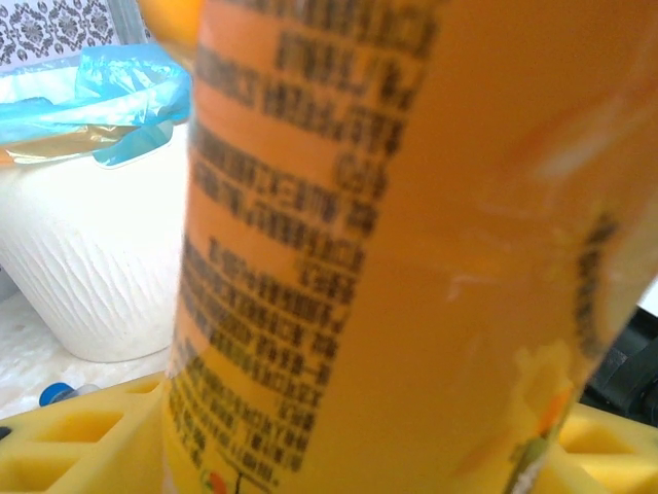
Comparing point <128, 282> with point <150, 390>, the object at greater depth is point <128, 282>.
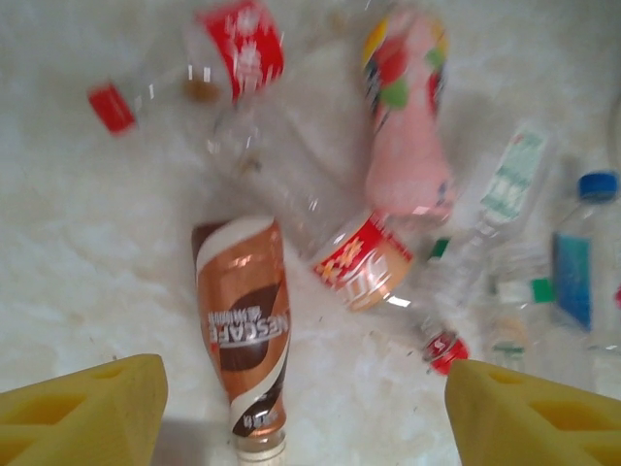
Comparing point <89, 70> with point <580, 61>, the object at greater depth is point <580, 61>.
